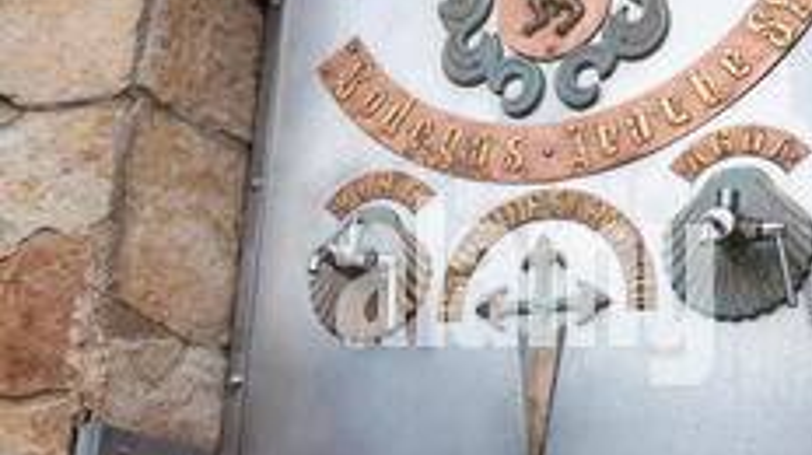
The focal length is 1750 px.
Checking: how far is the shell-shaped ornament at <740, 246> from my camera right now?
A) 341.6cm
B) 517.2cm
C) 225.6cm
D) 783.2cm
C) 225.6cm
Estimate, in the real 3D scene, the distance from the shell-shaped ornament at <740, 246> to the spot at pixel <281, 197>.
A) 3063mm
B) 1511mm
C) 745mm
C) 745mm
